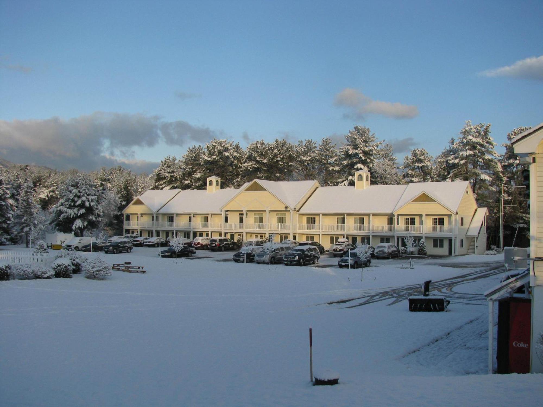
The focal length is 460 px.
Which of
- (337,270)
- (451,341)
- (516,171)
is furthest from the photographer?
(516,171)

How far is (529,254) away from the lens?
12.8 metres

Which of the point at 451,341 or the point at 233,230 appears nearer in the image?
the point at 451,341

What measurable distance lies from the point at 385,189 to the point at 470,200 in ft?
32.5

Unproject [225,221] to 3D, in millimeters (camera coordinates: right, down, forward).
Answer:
(-6330, 2432, 63344)

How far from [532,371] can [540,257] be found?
9.15 feet

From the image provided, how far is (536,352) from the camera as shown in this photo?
36.7ft

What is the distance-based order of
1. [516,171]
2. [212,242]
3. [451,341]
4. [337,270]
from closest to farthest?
[451,341], [337,270], [212,242], [516,171]

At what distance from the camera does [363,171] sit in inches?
2367

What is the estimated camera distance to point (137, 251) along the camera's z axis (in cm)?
4997

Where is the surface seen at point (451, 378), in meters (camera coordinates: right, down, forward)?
(3.94, 3.82, 10.12)

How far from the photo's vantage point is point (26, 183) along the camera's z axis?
60312 millimetres

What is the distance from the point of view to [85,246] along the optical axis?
162 ft

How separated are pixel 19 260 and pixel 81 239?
2414 centimetres

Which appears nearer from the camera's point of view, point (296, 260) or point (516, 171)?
point (296, 260)

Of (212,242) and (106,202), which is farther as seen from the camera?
(106,202)

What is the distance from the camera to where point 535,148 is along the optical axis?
11844 millimetres

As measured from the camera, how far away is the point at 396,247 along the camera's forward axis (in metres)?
46.5

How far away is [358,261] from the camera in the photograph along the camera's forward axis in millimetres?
35906

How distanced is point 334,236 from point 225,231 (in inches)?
580

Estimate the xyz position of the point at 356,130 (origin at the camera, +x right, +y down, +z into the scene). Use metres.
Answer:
(13.73, -11.79, 75.19)

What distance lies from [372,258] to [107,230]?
46.6 m

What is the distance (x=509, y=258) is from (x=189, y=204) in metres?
54.9
